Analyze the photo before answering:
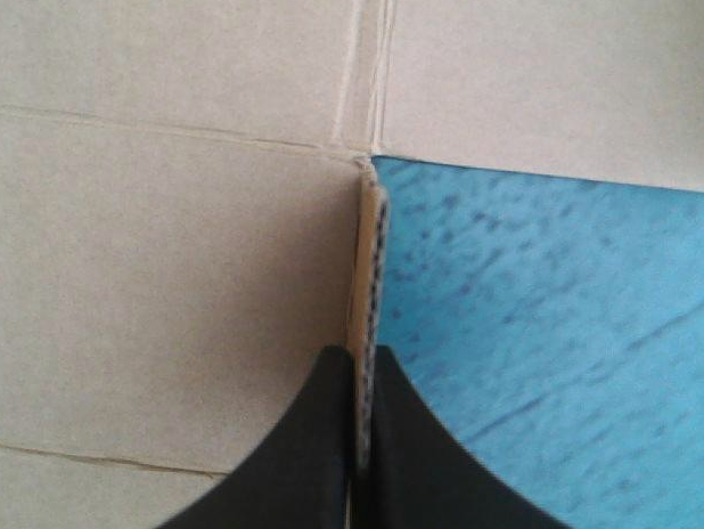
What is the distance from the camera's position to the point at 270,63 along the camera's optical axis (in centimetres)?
15.8

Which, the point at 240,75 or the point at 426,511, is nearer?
the point at 426,511

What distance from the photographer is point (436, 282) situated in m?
0.167

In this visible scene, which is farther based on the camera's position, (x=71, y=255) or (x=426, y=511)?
(x=71, y=255)

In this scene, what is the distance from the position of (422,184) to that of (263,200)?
0.046 m

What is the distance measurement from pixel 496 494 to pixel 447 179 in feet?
0.352

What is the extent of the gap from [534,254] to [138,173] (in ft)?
0.386

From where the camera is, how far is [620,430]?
0.569 ft

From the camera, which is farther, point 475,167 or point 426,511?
point 475,167

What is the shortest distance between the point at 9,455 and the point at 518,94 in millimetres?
182

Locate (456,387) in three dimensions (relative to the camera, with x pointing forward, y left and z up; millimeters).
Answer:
(172, -31, -37)

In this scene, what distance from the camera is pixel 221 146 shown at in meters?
0.161

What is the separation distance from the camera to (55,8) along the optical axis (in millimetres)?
156

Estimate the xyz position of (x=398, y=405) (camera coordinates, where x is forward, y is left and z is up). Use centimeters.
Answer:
(9.3, -0.8, -2.3)

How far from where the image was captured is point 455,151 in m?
0.161

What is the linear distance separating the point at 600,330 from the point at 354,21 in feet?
0.376

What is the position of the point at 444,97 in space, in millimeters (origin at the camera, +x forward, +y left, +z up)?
(159, -26, 48)

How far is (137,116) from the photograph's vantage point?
160mm

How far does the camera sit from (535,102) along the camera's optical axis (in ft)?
0.521

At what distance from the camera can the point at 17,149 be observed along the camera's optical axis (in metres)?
0.161

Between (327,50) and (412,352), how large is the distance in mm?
91
